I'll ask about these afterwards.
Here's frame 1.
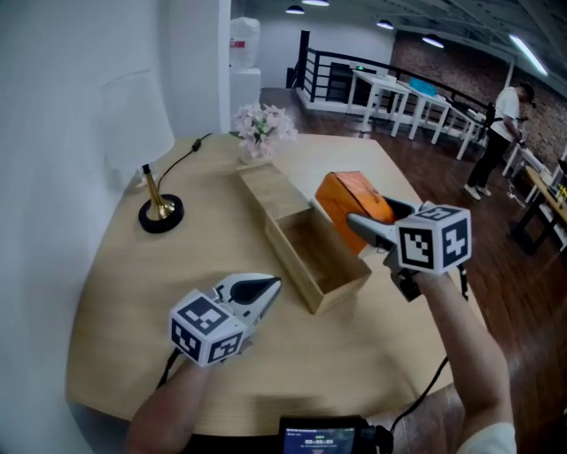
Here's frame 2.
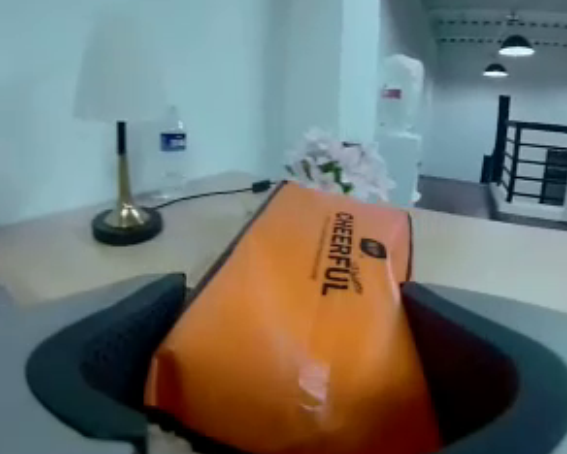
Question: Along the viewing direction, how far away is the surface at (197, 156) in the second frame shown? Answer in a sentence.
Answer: As far as I can tell, the surface at (197, 156) in the second frame shown is 0.85 m from the camera.

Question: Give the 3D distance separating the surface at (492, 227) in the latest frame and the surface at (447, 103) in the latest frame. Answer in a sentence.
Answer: The real-world distance between the surface at (492, 227) in the latest frame and the surface at (447, 103) in the latest frame is approximately 4.61 m.

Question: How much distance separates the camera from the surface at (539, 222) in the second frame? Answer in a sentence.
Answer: The distance from the camera to the surface at (539, 222) in the second frame is 2.19 m.

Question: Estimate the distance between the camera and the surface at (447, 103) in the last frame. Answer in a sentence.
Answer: The depth of the surface at (447, 103) in the last frame is 4.08 m.

